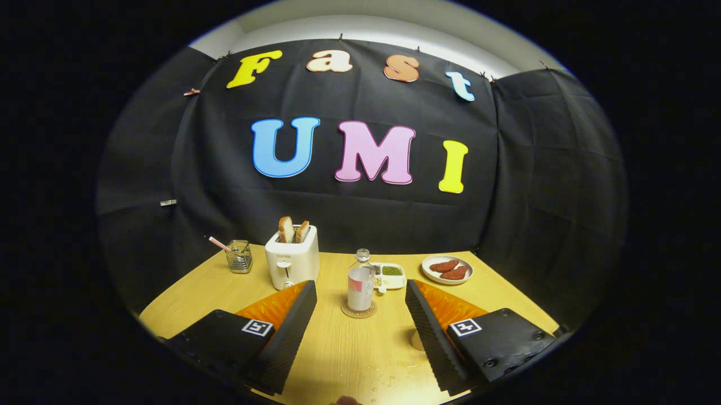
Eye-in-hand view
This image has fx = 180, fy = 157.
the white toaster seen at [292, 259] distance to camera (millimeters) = 406
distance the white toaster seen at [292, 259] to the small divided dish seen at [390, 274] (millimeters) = 325
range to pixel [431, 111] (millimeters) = 762
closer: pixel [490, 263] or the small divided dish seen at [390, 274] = small divided dish seen at [390, 274]
